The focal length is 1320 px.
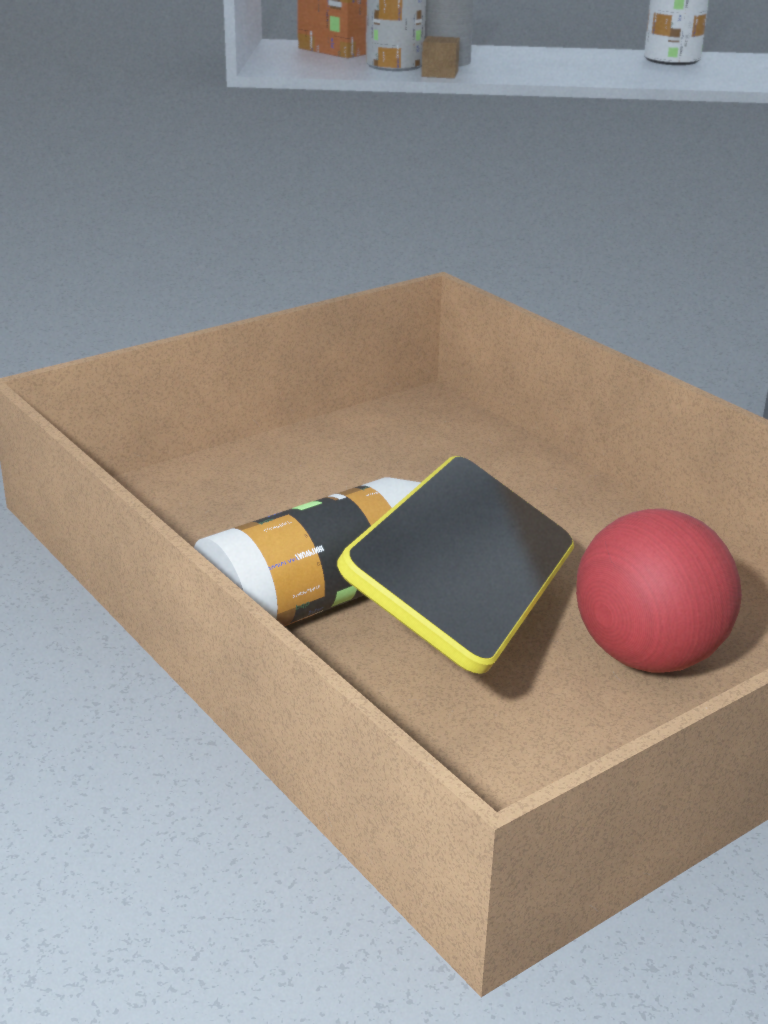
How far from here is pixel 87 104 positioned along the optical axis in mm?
1526

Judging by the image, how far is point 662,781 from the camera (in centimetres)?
45.3

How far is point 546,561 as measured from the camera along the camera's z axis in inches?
24.22

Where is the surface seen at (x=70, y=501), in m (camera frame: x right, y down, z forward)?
(-0.150, -0.005, 0.630)

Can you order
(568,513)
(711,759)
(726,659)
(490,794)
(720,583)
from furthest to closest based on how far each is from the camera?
(568,513) > (726,659) > (720,583) > (490,794) > (711,759)

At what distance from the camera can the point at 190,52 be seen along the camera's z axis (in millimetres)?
1799

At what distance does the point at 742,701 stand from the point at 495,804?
10.9 cm

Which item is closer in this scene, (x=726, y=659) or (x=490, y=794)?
(x=490, y=794)

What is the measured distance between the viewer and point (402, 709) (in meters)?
0.57

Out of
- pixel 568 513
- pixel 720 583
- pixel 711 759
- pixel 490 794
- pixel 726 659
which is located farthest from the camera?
pixel 568 513

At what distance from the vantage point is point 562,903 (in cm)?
44.6

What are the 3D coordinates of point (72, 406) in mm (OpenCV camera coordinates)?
(-167, -57, 708)

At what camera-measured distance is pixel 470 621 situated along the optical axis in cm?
53.7

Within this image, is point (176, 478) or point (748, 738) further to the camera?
point (176, 478)

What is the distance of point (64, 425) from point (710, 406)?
0.34 meters

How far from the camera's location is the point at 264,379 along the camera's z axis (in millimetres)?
779

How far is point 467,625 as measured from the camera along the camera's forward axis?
0.53 meters

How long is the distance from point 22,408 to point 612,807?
0.36 metres

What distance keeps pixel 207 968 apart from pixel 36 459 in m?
0.30

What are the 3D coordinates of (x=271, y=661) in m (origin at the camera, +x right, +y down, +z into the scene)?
(-0.043, 0.056, 0.498)

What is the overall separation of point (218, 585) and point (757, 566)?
0.30 metres

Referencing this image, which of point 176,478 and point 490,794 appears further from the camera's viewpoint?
point 176,478

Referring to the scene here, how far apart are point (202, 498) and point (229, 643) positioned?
21.0cm
